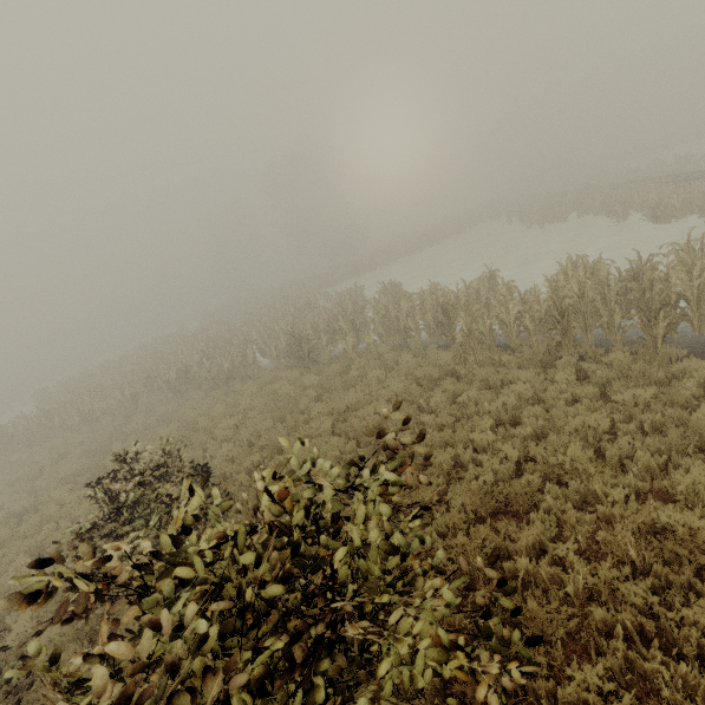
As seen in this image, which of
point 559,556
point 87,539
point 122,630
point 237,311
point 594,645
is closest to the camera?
point 594,645

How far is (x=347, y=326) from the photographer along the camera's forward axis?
55.6 ft

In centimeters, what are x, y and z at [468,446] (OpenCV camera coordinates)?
(238, 193, 775)

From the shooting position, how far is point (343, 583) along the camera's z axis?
251 cm

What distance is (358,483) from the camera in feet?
9.57

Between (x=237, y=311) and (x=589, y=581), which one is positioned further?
(x=237, y=311)

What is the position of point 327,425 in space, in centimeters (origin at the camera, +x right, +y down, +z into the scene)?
(-67, 199, 1035)

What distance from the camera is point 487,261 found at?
26.3 metres

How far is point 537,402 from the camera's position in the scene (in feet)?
27.5

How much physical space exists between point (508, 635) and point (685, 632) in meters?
2.10

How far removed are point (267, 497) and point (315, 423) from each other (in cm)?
841

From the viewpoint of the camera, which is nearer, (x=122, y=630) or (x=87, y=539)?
(x=87, y=539)

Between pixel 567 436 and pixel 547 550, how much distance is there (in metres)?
1.93

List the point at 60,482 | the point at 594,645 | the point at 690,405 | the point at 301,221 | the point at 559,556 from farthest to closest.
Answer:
1. the point at 301,221
2. the point at 60,482
3. the point at 690,405
4. the point at 559,556
5. the point at 594,645

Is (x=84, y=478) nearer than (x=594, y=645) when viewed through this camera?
No

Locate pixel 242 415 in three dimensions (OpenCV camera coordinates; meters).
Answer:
(-3.98, 2.25, 13.79)

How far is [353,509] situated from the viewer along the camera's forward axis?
2701 millimetres

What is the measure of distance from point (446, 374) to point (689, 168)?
2995 cm

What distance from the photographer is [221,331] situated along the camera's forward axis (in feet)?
104

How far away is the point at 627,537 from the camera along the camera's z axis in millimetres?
4573

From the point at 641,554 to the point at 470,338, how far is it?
645 centimetres

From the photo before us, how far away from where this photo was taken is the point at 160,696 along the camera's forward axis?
2058 mm
